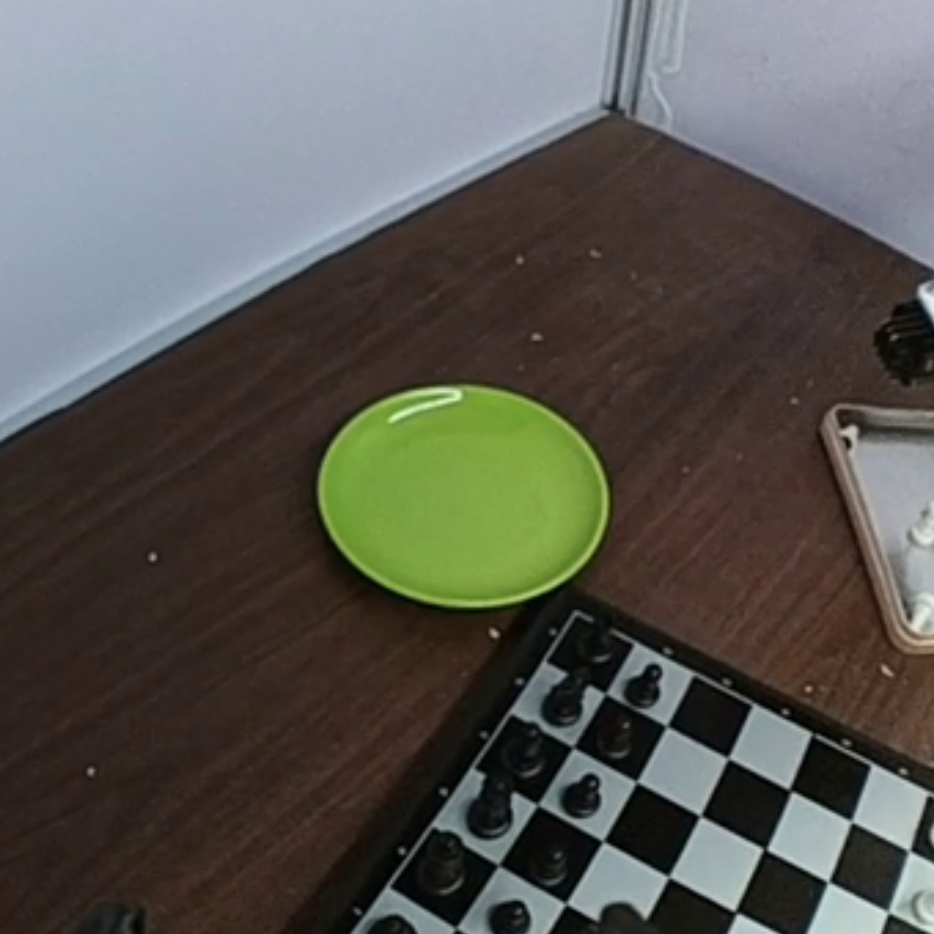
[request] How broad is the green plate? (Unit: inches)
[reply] 5.9 inches
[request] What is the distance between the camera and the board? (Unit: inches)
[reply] 13.6 inches
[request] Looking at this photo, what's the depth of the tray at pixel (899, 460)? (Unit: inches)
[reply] 19.8 inches
